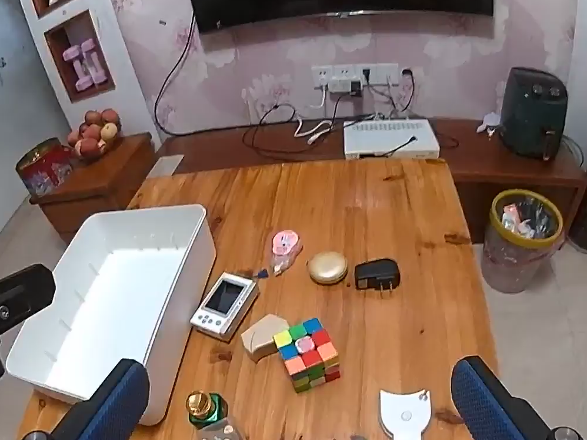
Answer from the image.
Between the large white bin @ 130,276 and the colour cube @ 307,351, the one that comes first in depth is the colour cube.
To grasp the colour cube @ 307,351, the gripper must open about 5.5 cm.
